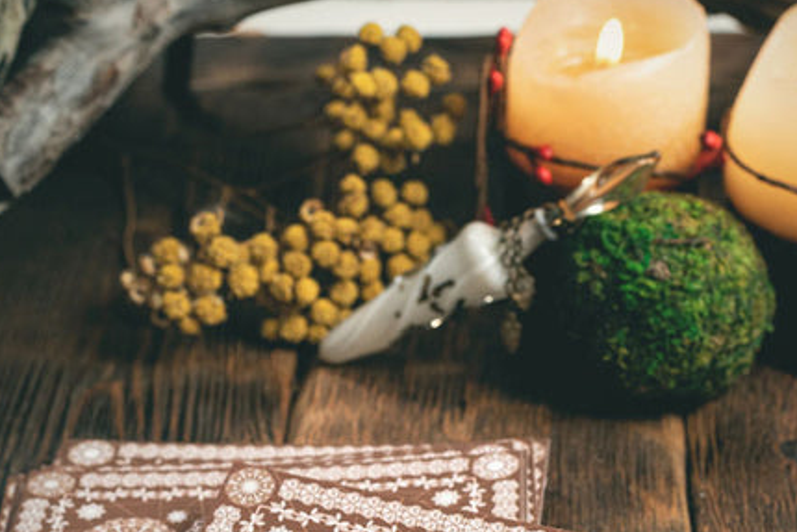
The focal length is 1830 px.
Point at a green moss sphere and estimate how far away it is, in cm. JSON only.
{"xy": [664, 297], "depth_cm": 49.8}
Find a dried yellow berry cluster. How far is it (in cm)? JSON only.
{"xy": [323, 236], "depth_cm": 54.0}
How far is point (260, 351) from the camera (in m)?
0.56
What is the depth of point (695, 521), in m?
0.50
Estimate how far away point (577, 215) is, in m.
0.51
